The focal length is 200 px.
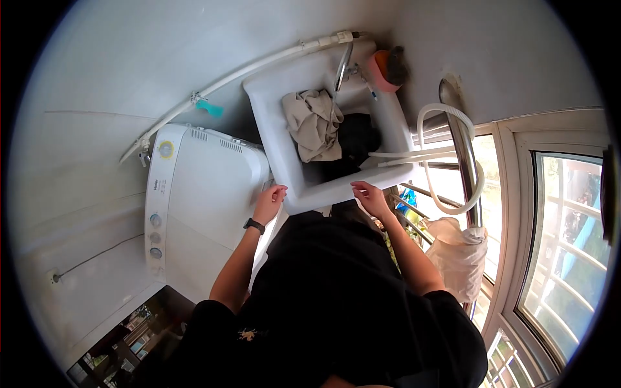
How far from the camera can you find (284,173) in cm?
73.7

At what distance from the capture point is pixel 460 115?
33.9 centimetres

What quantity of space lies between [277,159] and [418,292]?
629mm

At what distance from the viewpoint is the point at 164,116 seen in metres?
0.550

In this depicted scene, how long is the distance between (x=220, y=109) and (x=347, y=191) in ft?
1.968

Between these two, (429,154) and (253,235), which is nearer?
(253,235)

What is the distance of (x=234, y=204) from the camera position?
0.649 m

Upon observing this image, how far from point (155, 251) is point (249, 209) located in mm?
572

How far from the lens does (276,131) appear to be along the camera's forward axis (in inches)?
29.82

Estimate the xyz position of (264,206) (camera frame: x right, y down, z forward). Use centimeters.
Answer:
(-13.6, 3.1, 56.3)

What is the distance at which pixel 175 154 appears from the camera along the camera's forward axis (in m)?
0.623

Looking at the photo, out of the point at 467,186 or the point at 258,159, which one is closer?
the point at 467,186

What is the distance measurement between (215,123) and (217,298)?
2.543 ft

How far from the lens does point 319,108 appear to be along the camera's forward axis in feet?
2.577

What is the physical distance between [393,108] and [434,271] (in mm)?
541

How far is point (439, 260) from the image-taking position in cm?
51.8

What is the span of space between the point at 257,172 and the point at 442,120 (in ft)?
1.948

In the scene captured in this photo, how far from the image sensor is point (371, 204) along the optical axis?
550 mm

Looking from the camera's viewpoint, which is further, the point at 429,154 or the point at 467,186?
the point at 429,154

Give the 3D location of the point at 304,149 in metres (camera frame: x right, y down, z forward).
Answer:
(-0.032, -0.202, 0.872)

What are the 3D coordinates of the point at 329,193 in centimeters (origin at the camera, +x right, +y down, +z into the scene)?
(6.5, -0.8, 74.8)
